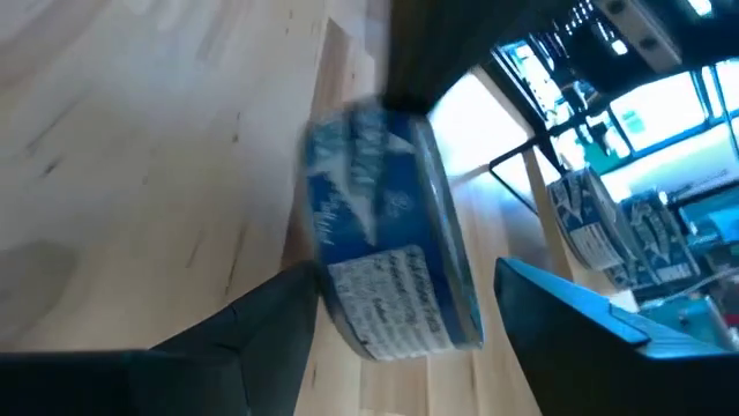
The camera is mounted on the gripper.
In this picture, how far from the camera is the surface at x=341, y=147? Measure in centimetres. Answer: It's 9.0 cm away.
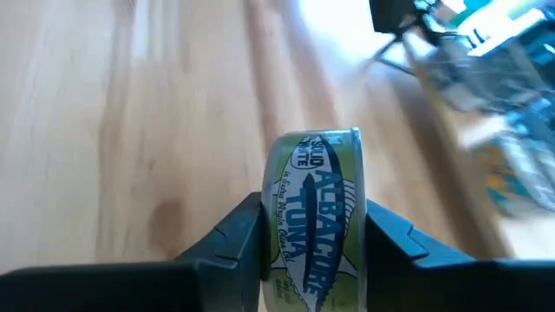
In this picture, how far from the camera is the surface at x=99, y=269? Measure in centimetres. Answer: It's 3.5 cm away.
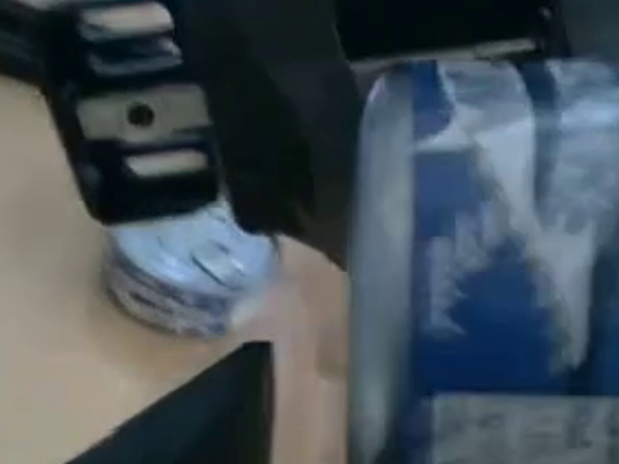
In this picture, how far from the camera is the surface at x=573, y=288? Measure in centimetres. Answer: It's 6.3 cm away.
